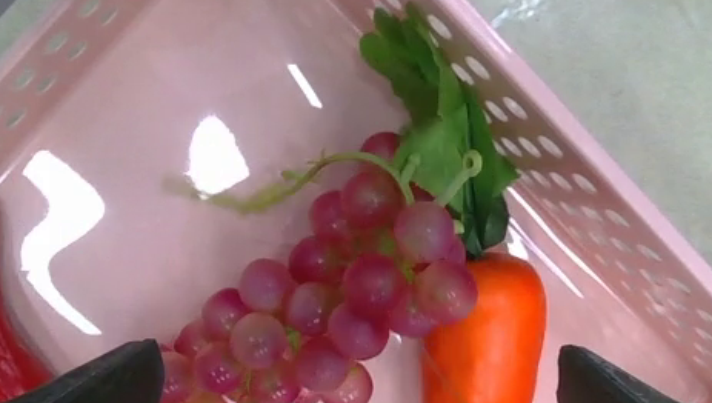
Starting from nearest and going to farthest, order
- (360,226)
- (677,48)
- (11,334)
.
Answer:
(360,226) → (11,334) → (677,48)

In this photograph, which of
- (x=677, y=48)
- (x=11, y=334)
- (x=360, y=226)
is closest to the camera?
(x=360, y=226)

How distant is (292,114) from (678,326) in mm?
160

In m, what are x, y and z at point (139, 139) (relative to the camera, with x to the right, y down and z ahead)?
(-0.077, -0.022, 0.243)

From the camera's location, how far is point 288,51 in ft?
0.799

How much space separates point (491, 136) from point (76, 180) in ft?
0.483

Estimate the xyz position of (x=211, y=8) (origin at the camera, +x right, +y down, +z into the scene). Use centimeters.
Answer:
(-5.0, -6.7, 24.0)

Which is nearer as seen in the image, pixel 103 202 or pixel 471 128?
pixel 471 128

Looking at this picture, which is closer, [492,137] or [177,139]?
[492,137]

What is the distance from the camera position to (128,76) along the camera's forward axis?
0.240 meters

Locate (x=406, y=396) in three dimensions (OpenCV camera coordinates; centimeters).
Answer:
(2.0, 7.7, 25.9)

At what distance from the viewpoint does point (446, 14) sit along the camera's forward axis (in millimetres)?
171

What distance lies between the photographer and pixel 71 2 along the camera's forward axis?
19.1cm

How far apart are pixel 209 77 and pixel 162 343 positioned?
10.0 centimetres

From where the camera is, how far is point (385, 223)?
20.3cm

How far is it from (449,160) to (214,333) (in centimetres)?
9.7

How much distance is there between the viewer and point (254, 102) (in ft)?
0.802

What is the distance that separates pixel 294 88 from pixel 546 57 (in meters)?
0.097

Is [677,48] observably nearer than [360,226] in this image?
No

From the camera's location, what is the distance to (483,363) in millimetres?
215

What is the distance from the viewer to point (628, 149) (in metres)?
0.261

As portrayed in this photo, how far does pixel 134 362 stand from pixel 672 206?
221mm

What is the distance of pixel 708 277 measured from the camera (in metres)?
0.177
